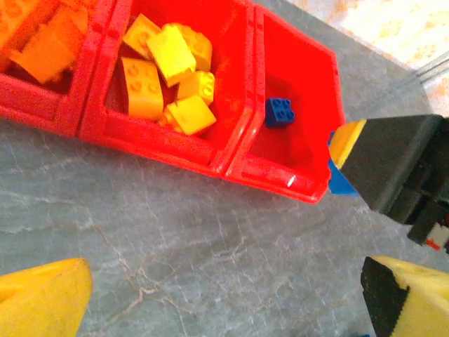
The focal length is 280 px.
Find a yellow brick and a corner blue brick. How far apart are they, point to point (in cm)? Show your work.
Yellow brick: at (173, 57), depth ≈ 24.6 cm
Corner blue brick: at (279, 115), depth ≈ 32.9 cm
Offset across the image ≈ 11.8 cm
Depth offset = 32.9 − 24.6 = 8.3 cm
Distance = √(offset across the image² + depth offset²) = √(11.8² + 8.3²) = 14.4 cm
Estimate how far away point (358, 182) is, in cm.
16.6
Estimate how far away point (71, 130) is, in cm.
19.5
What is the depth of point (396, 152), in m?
0.151
